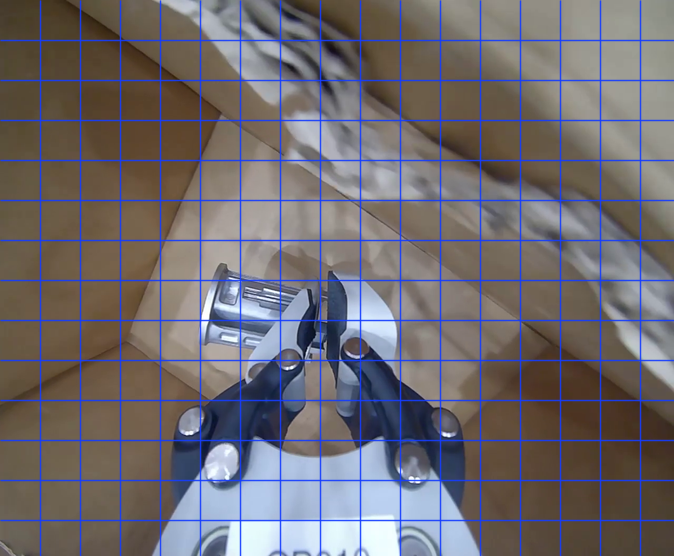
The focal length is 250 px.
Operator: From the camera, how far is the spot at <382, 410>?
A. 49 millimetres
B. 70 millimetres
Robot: B
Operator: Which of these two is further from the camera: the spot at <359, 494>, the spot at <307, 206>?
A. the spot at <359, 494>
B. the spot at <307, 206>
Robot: B
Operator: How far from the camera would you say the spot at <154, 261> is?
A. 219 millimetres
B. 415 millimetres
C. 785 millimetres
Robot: A
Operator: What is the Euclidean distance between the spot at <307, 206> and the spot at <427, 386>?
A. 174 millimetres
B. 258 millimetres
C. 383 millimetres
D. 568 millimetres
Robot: A
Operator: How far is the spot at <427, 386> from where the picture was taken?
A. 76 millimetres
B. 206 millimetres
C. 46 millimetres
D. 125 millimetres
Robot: B
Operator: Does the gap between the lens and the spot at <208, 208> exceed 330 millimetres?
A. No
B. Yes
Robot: A
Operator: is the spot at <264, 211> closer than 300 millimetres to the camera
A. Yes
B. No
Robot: A
